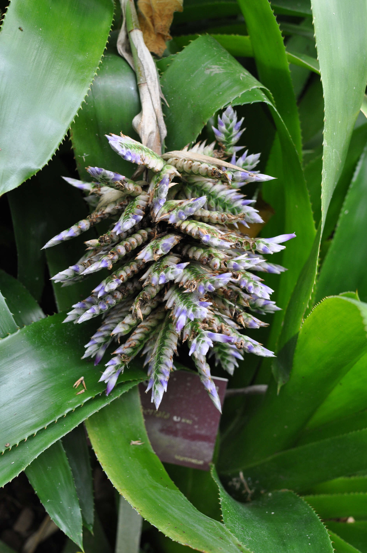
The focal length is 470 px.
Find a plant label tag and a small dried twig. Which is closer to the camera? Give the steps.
Plant label tag: at (183, 420), depth: about 34.0 cm
Small dried twig: at (247, 390), depth: about 38.1 cm
Comparison: 34.0 < 38.1
Answer: plant label tag
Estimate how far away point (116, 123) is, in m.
0.30
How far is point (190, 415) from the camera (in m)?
0.34
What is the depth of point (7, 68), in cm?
24.9
